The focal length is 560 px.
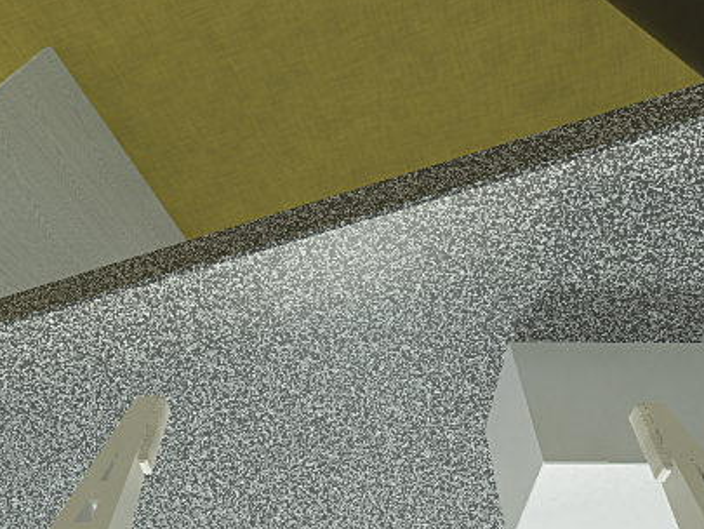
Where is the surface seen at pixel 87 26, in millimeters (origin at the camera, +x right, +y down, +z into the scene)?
(-480, -431, 991)

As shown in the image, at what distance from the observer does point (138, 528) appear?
0.493 m

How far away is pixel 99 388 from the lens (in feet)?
1.197

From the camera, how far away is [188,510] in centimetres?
47.2

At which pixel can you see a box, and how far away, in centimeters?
(595, 453), 27.9 centimeters

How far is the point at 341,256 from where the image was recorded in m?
0.291

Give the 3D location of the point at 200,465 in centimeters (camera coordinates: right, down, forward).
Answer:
(-11.4, 15.1, 42.6)

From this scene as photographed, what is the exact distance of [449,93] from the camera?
3.528 feet

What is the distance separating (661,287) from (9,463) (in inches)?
18.27

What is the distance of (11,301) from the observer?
0.341 meters

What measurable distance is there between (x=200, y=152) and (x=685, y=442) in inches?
45.36

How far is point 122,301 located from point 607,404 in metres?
0.270

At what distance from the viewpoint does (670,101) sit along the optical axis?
0.256 meters

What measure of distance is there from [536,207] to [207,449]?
29.0 cm

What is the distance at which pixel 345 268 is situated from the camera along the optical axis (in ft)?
0.974
